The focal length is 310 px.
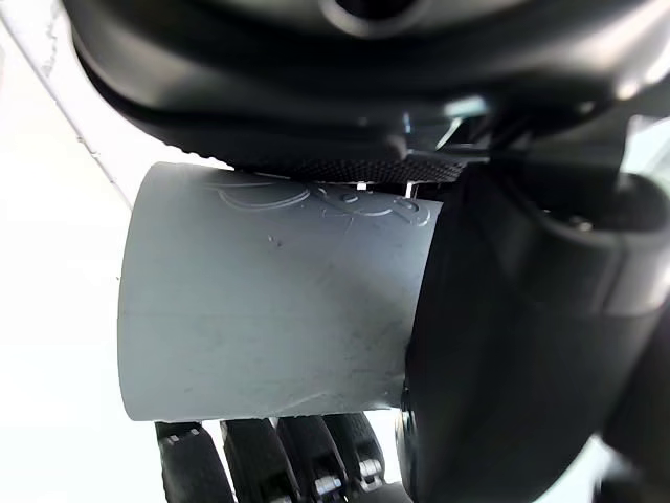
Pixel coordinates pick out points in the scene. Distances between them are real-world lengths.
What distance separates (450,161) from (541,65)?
22 millimetres

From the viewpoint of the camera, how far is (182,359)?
6.8 cm

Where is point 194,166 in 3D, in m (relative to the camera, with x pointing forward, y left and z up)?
(0.081, 0.040, 0.027)

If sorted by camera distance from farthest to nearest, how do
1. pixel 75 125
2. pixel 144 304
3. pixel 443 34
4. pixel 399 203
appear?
pixel 75 125, pixel 399 203, pixel 144 304, pixel 443 34

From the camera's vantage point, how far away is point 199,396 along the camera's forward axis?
0.073 meters

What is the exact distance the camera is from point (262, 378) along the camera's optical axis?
0.074 meters

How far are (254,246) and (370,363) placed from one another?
3.9 cm

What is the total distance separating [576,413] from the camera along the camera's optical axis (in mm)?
49

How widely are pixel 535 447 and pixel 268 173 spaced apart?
8.0 cm

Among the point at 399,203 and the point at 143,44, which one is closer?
the point at 143,44

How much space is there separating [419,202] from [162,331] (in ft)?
0.234

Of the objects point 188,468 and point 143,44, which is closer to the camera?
point 143,44

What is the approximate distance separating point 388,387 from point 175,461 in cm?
8.7

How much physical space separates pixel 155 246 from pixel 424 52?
0.206 feet

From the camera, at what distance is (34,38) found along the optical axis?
39.3cm

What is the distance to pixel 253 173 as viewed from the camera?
8.0 centimetres

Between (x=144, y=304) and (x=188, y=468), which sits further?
(x=188, y=468)

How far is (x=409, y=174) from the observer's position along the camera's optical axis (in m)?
0.074

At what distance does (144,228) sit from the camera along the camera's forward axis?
0.069 metres

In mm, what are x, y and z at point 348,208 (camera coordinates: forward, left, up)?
(81, 0, 15)

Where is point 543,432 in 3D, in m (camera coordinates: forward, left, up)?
(0.051, -0.032, -0.027)

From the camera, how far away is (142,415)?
0.241ft

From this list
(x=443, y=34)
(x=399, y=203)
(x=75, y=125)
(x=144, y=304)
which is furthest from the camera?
(x=75, y=125)
